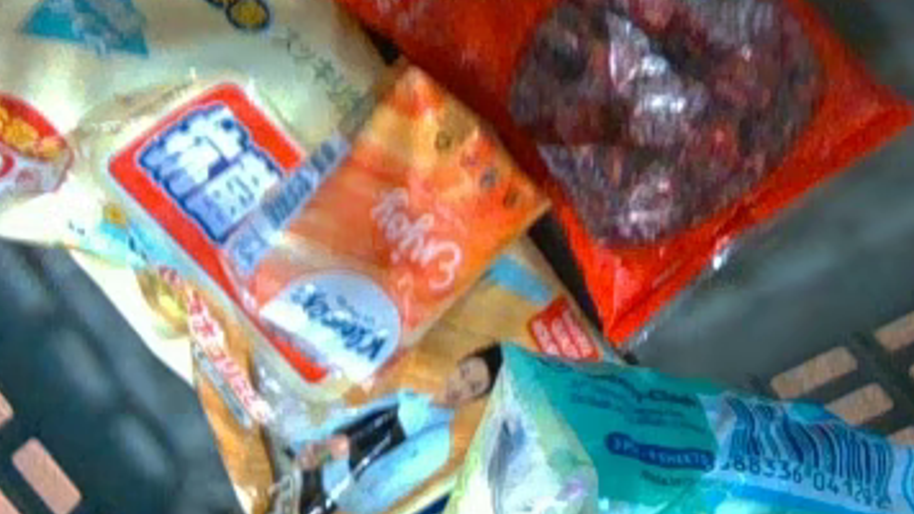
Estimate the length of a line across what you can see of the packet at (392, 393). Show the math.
Physical size: about 11.9 cm
Edge pixels: (223, 459), (585, 319)
Size in the image = sqrt((585 - 223)^2 + (459 - 319)^2) = 388 px
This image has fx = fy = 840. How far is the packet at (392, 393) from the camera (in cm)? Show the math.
Distance from the camera = focal length * physical size / size in the image = 840 * 11.9 / 388 = 25.8 cm
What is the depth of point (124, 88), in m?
0.200
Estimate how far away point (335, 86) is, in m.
0.219
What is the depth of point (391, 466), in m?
0.252
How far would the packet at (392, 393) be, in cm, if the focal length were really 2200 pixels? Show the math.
Distance from the camera = focal length * physical size / size in the image = 2200 * 11.9 / 388 = 67.5 cm
